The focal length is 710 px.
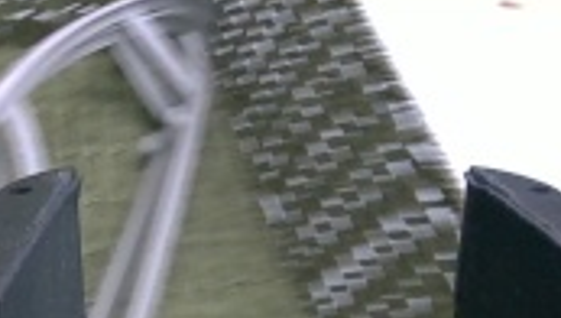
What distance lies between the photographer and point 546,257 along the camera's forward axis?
0.275 feet

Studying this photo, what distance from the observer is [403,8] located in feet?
1.816

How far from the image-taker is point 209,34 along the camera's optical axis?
39.3 cm

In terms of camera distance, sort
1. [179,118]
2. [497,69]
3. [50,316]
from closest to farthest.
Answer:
[50,316]
[179,118]
[497,69]

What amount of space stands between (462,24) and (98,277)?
391 millimetres

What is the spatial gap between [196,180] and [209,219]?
0.075ft

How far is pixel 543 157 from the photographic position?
51.7cm

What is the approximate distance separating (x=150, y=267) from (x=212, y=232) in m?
0.039

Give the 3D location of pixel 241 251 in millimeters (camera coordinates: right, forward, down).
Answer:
(-19, 336, 44)

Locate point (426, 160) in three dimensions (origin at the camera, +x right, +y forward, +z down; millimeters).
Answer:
(53, 265, 1)

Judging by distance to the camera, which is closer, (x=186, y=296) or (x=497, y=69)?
(x=186, y=296)

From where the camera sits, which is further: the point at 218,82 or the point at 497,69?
the point at 497,69

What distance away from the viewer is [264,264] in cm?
33.7

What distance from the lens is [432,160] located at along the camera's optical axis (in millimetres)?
262

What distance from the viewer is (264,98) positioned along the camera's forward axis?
0.352 meters

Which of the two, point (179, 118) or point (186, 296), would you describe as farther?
point (179, 118)

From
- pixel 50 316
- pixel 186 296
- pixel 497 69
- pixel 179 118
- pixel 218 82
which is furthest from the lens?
pixel 497 69

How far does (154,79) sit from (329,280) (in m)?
0.131

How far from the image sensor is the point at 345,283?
30.2cm

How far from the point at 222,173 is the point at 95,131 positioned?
6.7 centimetres

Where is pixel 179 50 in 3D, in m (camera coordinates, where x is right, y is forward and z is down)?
(-0.054, 0.373, -0.058)

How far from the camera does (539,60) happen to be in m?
0.598

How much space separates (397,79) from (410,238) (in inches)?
2.41
